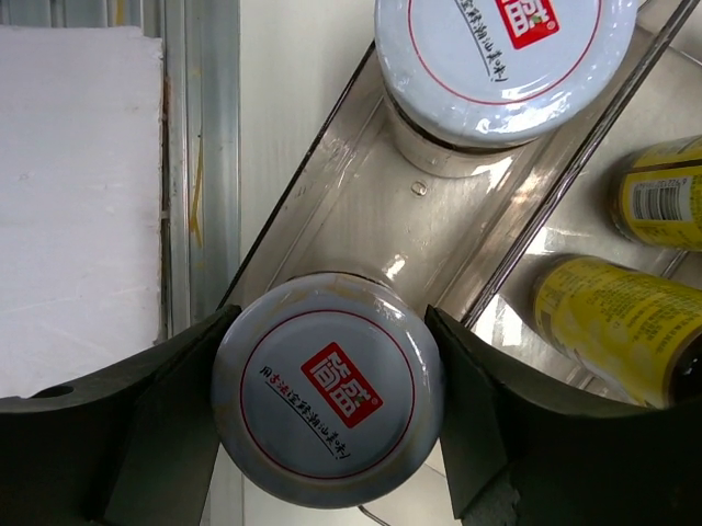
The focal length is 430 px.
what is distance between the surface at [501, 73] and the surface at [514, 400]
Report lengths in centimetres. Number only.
7.4
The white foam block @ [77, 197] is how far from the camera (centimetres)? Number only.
21.6
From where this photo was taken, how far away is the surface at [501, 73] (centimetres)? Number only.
10.1
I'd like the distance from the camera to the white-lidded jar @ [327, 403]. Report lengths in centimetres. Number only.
10.3
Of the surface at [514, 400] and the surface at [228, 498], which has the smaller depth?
surface at [514, 400]
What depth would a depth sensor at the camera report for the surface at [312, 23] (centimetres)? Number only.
19.7
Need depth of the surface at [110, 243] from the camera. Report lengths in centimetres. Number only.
21.6
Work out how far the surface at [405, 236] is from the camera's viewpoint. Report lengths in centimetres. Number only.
20.3
